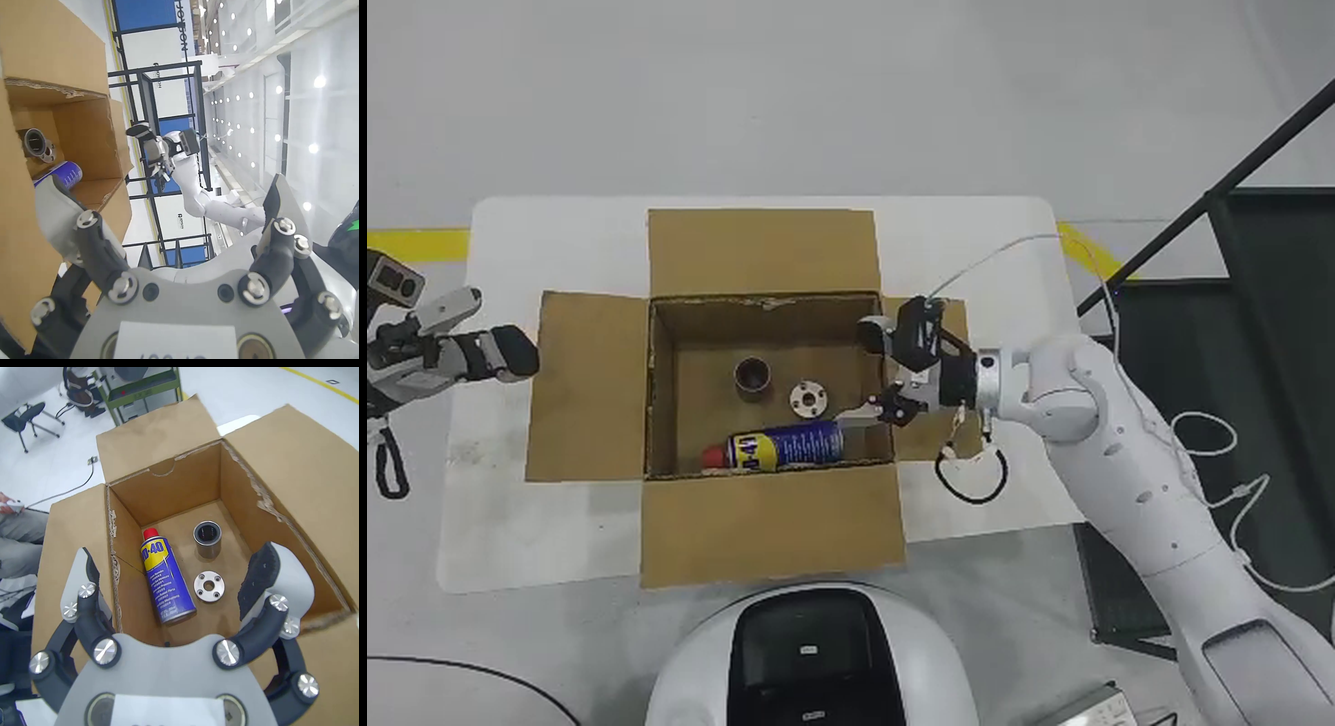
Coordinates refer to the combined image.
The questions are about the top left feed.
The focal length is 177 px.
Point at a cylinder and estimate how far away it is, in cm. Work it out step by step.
Location: (36, 143)
Endpoints: (29, 129), (38, 156)
Size in pixels = sqrt((38 - 29)^2 + (156 - 129)^2) = 28 px
True size ≈ 5.8 cm
Distance from the camera = focal length * true size / size in pixels = 177 * 5.8 / 28 = 36.7 cm
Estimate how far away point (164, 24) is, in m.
2.68
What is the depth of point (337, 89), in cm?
372.8
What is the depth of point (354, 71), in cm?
342.3
